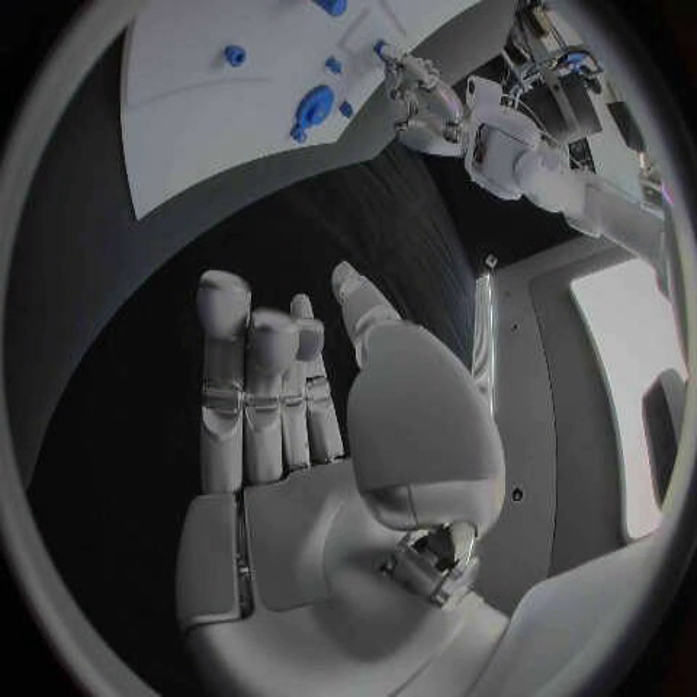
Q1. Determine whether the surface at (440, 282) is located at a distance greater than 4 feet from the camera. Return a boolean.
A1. True

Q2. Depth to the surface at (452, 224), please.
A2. 7.7 feet.

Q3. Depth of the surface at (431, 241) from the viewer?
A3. 5.6 feet.

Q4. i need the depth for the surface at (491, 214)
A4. 7.0 feet.

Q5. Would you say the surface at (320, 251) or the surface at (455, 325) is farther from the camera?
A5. The surface at (455, 325).

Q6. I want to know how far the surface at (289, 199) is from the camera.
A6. 2.5 feet.

